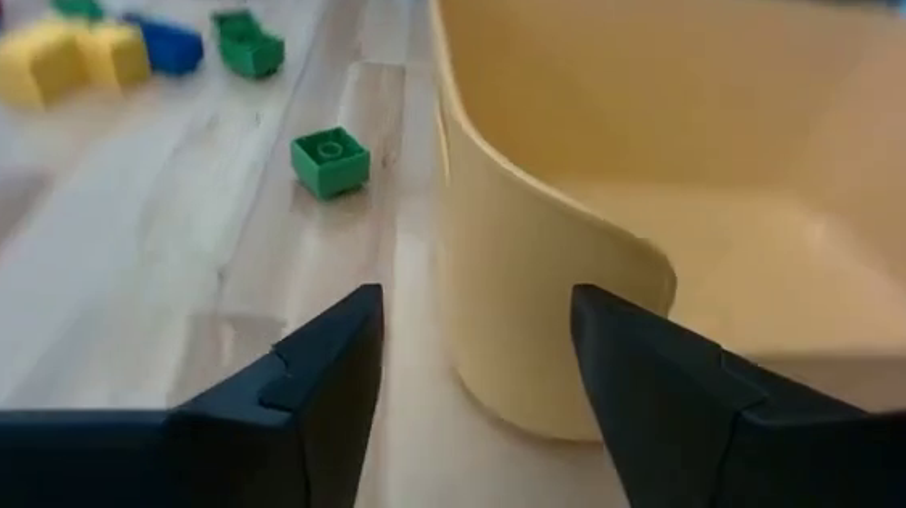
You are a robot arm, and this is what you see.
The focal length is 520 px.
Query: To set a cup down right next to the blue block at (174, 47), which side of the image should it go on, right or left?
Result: left
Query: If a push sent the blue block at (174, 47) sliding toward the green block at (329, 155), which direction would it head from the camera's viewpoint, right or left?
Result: right
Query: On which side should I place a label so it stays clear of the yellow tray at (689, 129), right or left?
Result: left
